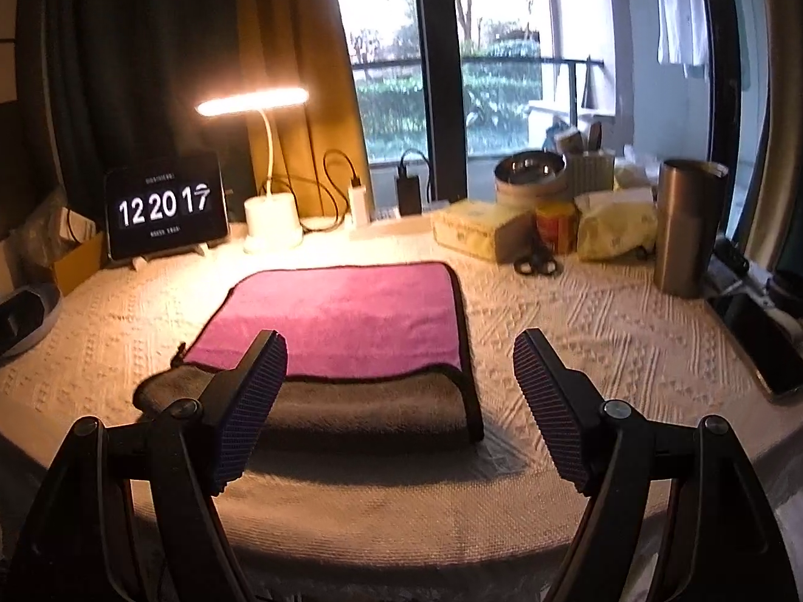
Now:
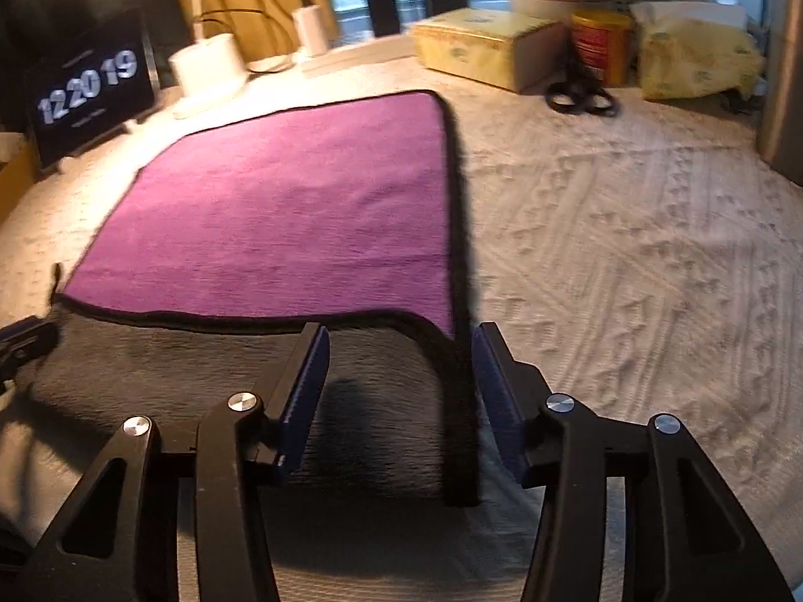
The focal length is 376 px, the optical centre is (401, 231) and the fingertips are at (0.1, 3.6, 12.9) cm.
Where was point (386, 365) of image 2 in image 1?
[435, 388]
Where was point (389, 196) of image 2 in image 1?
[425, 323]
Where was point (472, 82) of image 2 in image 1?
[469, 256]
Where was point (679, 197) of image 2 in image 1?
[588, 319]
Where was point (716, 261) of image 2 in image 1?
[606, 348]
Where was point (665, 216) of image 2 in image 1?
[577, 329]
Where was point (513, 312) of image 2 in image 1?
[492, 374]
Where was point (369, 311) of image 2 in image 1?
[424, 372]
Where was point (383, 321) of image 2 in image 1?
[432, 370]
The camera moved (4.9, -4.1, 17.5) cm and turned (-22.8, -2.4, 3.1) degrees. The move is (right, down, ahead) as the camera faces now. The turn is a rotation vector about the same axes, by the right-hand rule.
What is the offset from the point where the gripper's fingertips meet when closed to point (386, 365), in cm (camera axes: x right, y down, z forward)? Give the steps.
In image 1: (435, 388)
Lens distortion: too large to triangulate
Depth by eye ≈ 12.4 cm
Right of the camera ≈ -0.5 cm
Down from the camera ≈ 4.6 cm
From the fingertips = (right, down, depth) - fingertips = (-0.5, 4.6, 12.4) - (0.1, 3.6, 12.9) = (-0.6, 1.0, -0.5) cm
Is that point where the fingertips would close? yes
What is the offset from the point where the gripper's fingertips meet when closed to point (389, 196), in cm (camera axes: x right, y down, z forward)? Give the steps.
In image 1: (425, 323)
Lens distortion: small
Corrected for the turn = (425, 323) rotated by (22.8, 2.4, -3.1) degrees = (441, 169)
Parallax in x = 441 - 389 = 52 px
Pixels from centre = 441 - 401 = 40 px
Depth = (focal length * move right - pixels from centre * move ahead) / parallax = (376 * 4.9 - 40 * 17.5) / 52 = (1842.4 - 700) / 52 = 1142.4 / 52 = 22.0 cm
Right of the camera = (x - centre x) * depth / focal length = (389 - 401) * 22.0 / 376 = -0.7 cm
Down from the camera = (y - centre y) * depth / focal length = (196 - 231) * 22.0 / 376 = -2.0 cm
From the fingertips = (right, down, depth) - fingertips = (-0.7, -2.0, 22.0) - (0.1, 3.6, 12.9) = (-0.8, -5.6, 9.1) cm
Is that point where the fingertips would close? no
